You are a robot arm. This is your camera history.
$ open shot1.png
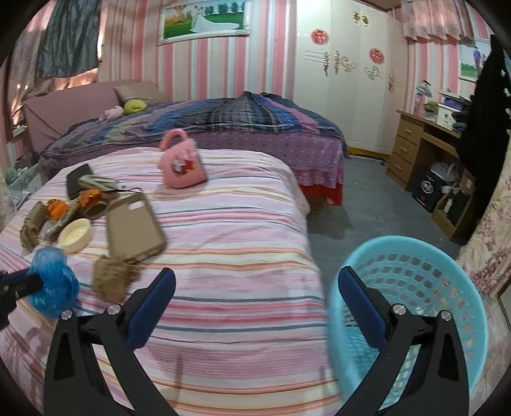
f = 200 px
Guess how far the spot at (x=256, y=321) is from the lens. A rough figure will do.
about 14cm
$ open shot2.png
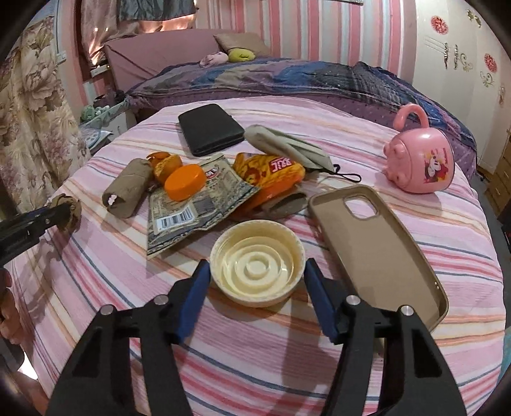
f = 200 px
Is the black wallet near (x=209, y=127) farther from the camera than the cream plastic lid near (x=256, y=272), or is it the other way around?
the black wallet
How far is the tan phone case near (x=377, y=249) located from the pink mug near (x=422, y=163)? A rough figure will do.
about 11cm
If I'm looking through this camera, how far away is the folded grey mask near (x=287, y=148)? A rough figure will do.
about 15cm
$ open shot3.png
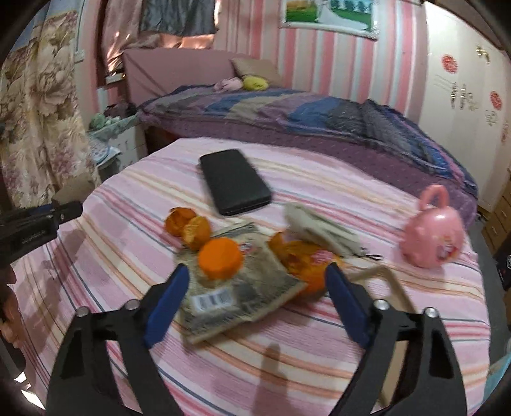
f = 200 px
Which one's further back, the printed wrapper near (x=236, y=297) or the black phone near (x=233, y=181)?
the black phone
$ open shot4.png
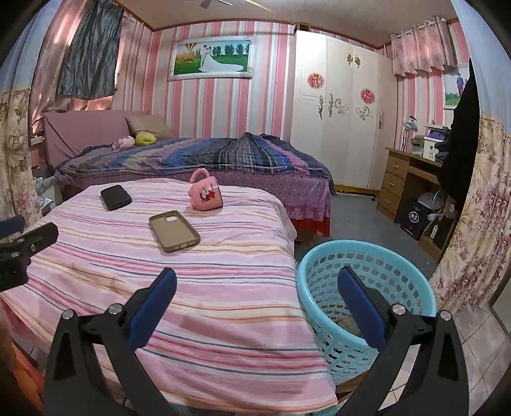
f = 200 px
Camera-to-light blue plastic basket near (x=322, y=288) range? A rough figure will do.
about 38cm
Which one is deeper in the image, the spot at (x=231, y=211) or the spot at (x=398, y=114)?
the spot at (x=398, y=114)
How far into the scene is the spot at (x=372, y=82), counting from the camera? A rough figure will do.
about 192cm
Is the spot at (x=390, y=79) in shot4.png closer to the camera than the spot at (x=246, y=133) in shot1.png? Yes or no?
no
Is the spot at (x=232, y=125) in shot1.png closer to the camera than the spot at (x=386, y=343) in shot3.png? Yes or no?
no
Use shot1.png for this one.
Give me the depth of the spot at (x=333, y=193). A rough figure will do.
about 95cm
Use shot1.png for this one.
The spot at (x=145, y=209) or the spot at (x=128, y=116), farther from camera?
the spot at (x=128, y=116)
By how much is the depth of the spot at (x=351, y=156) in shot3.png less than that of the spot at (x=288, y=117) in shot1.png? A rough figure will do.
21cm
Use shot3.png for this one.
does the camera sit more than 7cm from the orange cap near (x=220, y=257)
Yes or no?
yes
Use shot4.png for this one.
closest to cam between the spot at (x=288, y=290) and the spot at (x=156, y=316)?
the spot at (x=156, y=316)
